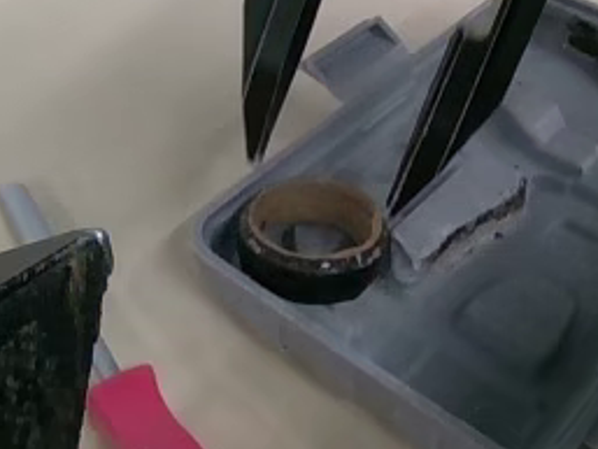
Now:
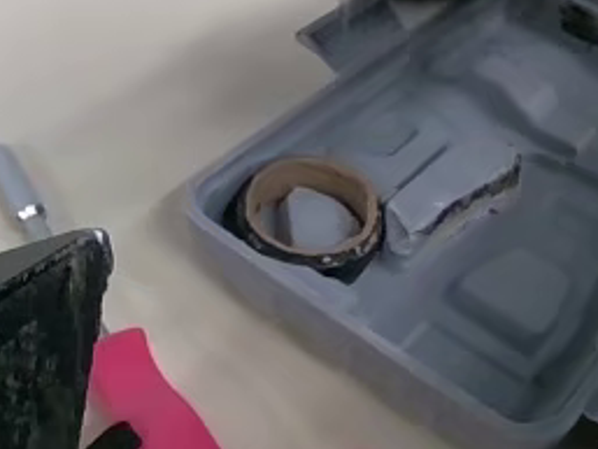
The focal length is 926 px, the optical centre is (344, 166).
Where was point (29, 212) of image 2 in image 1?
hidden
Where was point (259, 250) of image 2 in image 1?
[264, 283]
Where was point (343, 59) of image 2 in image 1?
[348, 86]
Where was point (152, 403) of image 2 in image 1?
[159, 440]
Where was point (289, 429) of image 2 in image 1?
out of view
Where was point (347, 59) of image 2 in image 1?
[352, 86]
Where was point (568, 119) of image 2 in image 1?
[575, 139]
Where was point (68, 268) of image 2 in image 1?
on the gripper
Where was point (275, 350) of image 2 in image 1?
[281, 382]
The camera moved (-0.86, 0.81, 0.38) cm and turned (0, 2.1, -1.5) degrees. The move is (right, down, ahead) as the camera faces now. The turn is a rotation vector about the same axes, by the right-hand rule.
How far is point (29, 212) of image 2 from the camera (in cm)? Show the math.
Same point in image 1: hidden, so can't triangulate
Depth ≈ 24.1 cm
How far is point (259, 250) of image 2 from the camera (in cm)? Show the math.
Same point in image 1: (264, 283)
Lens distortion: small
Corrected for the turn = (264, 283) rotated by (0, -2.1, 1.5) degrees = (227, 281)
Shift in x = 227 - 259 = -32 px
Pixels from centre = 227 - 344 = -117 px
Depth = (focal length * move right - pixels from centre * move ahead) / shift = (926 * (-0.86) - (-117) * 0.38) / (-32) = (-796.36 - (-44.46)) / (-32) = -751.9 / (-32) = 23.5 cm
